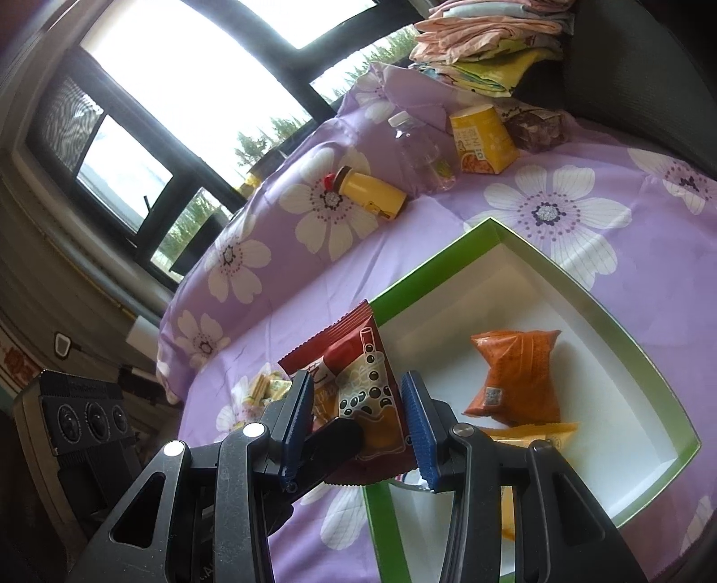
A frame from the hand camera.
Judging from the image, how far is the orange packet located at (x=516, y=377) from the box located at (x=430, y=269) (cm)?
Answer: 14.2
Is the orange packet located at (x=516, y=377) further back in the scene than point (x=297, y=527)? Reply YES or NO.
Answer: NO
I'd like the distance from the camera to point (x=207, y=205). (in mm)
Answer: 1199
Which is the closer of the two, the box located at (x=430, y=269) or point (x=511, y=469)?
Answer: point (x=511, y=469)
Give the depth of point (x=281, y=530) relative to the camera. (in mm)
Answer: 245
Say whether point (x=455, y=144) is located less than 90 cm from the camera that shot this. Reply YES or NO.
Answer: YES
